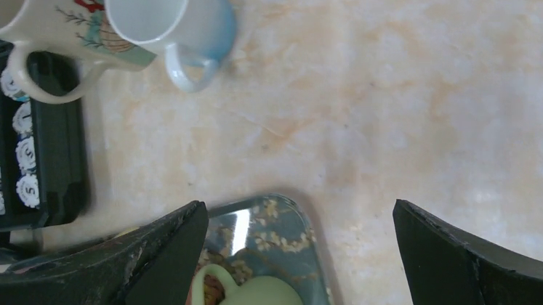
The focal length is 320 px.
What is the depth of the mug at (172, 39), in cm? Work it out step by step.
Actual size ≈ 10.2 cm
Opposite edges: (126, 39), (234, 39)
Apparent size = 234 - 126 = 108 px
Depth = focal length × actual size / apparent size = 320 × 10.2 / 108 = 30.2 cm
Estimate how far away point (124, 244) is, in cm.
9.0
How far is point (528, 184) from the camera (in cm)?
26.5
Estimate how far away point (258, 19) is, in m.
0.332
